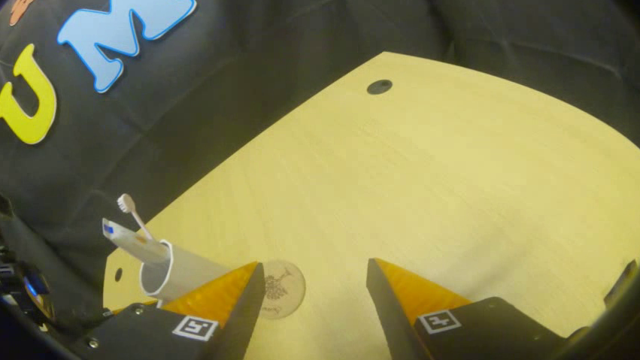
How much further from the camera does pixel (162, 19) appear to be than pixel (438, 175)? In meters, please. 0.06 meters
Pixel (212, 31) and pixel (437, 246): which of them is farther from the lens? pixel (212, 31)
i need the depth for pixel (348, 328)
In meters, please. 0.19 meters
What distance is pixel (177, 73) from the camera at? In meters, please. 0.42 meters
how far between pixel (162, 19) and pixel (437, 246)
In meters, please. 0.63 meters
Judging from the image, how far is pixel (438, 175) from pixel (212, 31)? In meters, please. 0.50 meters
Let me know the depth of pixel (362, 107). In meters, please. 0.42 meters
